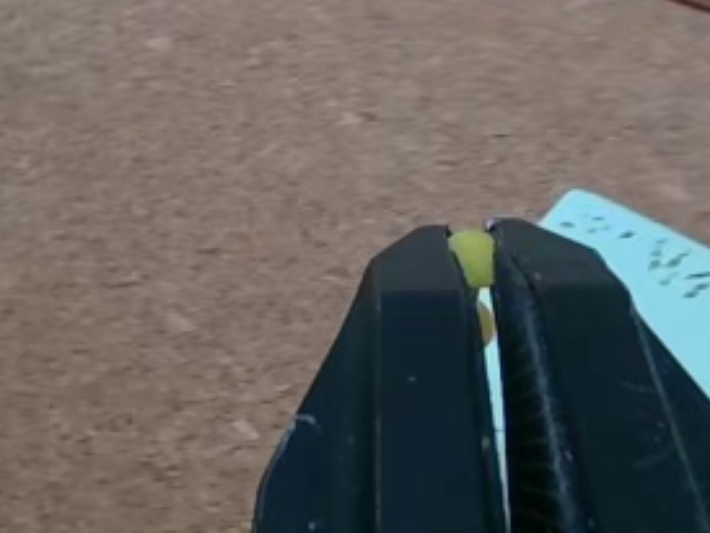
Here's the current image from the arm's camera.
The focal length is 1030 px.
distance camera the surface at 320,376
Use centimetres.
I'd say 7.7 cm.
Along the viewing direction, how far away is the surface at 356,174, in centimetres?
About 20.1 cm.
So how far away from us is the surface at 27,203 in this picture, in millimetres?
200 mm.
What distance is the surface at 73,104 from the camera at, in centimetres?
Its depth is about 22.0 cm.
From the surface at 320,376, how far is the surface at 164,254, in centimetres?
11.6 cm
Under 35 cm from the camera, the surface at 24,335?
Yes.
